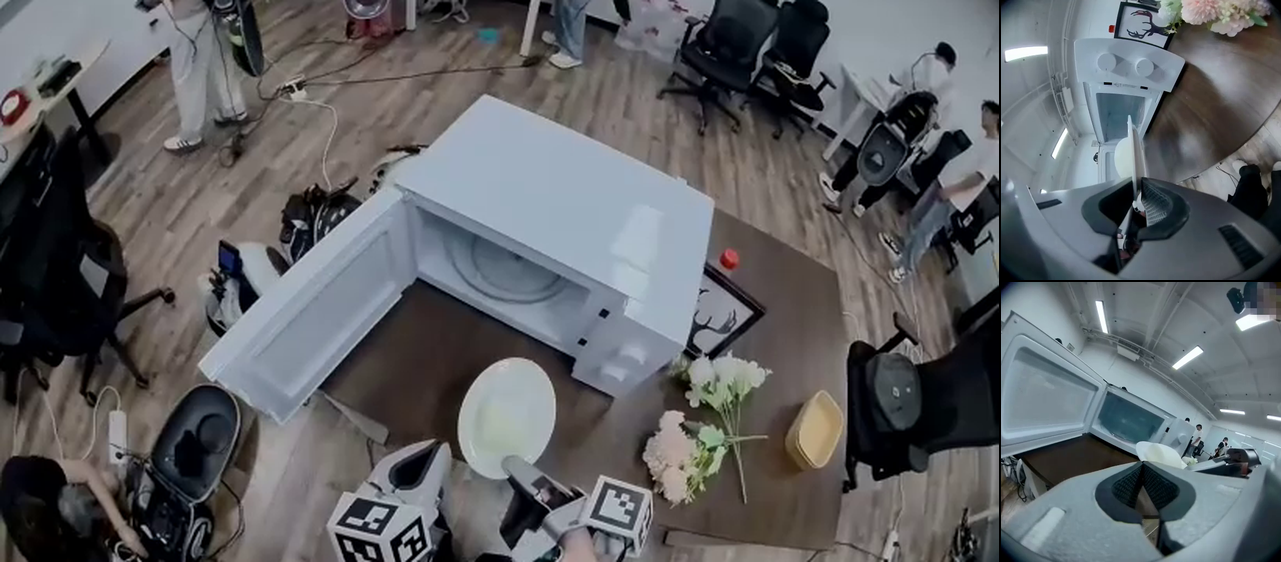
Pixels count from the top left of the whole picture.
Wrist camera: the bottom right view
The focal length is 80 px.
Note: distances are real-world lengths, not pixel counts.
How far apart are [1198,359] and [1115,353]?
3.496 metres

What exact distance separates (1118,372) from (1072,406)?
3.794 metres

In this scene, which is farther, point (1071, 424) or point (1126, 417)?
point (1126, 417)

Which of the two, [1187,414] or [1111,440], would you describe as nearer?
[1111,440]

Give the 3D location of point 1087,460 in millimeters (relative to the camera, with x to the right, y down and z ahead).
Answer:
(-166, 120, 217)

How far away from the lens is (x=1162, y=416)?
35.2 centimetres

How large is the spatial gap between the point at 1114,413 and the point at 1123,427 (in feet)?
0.254

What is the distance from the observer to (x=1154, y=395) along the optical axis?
11.948 ft

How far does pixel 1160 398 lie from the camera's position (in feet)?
12.158

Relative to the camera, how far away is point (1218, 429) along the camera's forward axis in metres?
3.754

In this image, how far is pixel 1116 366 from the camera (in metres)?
3.193

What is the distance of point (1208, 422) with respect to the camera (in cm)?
425.7

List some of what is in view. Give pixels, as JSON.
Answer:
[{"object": "dish", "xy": [1159, 453]}, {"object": "door", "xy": [1041, 400]}]

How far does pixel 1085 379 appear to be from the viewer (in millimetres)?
209

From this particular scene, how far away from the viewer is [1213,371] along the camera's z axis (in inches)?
89.32

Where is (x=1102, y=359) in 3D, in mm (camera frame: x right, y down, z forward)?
(-1763, -2815, 3023)

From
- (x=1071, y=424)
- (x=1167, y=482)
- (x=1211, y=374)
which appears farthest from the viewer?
(x=1211, y=374)

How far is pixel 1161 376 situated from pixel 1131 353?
1.609m
